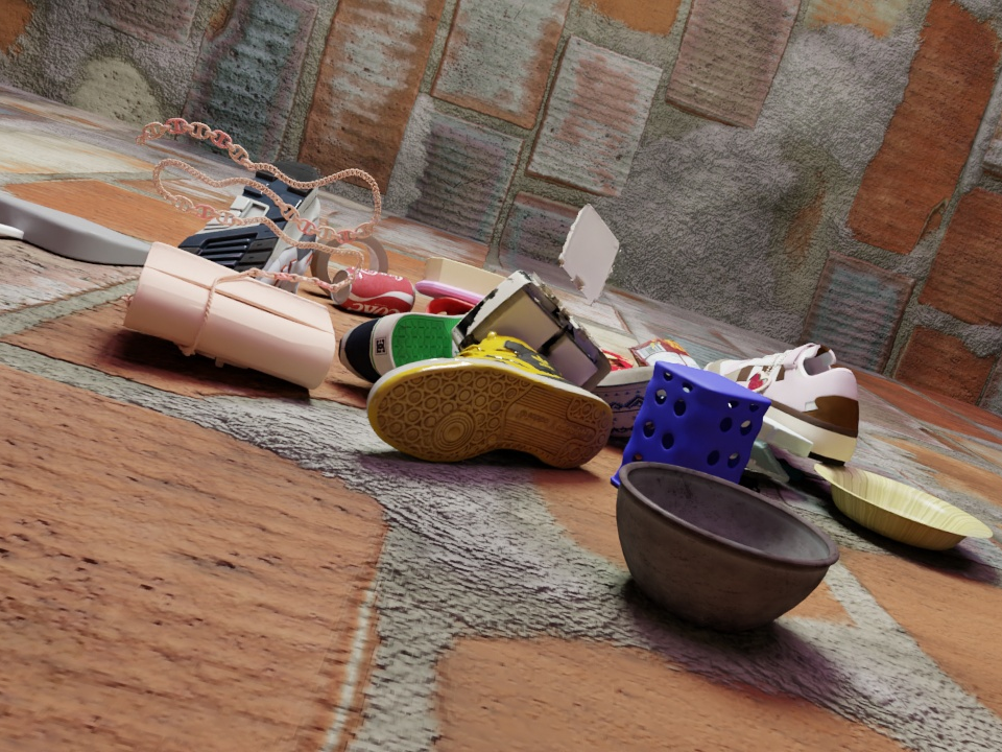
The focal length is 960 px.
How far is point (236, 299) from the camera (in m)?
0.700
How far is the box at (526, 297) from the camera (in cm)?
91.0
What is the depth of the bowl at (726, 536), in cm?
60.9
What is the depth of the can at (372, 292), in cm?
119.7
